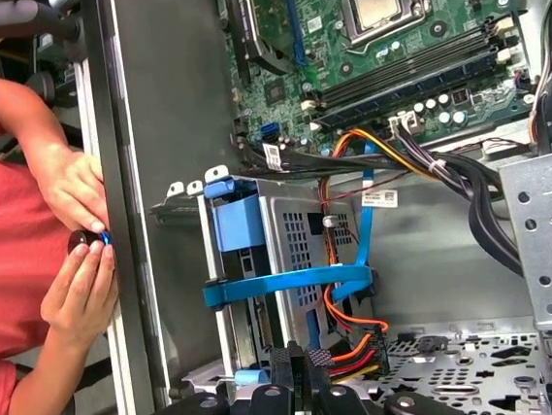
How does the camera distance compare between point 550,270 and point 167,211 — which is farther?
point 167,211

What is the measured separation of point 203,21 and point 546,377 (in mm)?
392

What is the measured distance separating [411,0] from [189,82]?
192 mm

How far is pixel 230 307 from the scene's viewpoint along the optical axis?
0.732ft

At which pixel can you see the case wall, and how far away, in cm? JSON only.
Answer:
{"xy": [115, 224], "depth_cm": 24.5}

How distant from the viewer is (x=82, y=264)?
0.470m

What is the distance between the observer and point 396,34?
1.019 ft

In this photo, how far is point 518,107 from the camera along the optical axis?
268mm

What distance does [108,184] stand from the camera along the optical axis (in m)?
0.250

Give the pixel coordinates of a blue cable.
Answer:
(287, 282)

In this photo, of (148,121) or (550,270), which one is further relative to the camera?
(148,121)

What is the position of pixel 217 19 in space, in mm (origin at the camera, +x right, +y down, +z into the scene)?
(-62, -199, 412)

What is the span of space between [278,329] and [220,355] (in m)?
0.100

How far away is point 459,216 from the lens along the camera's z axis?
30.2 centimetres

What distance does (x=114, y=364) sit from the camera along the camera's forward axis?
0.525 m

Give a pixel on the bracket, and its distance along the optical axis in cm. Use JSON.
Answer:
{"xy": [237, 224], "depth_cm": 21.6}

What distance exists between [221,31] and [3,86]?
48.7 centimetres

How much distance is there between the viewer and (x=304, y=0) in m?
0.359

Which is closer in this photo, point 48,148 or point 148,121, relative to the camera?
point 148,121

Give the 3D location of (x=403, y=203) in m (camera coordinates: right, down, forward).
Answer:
(0.107, -0.003, 0.324)
